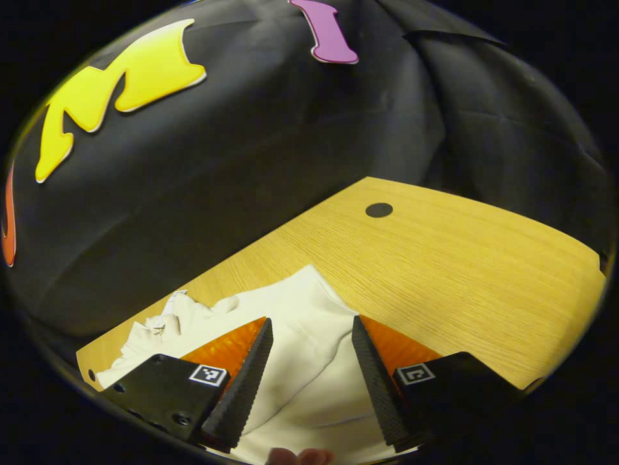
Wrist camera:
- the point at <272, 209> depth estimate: 382 millimetres
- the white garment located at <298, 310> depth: 219 millimetres
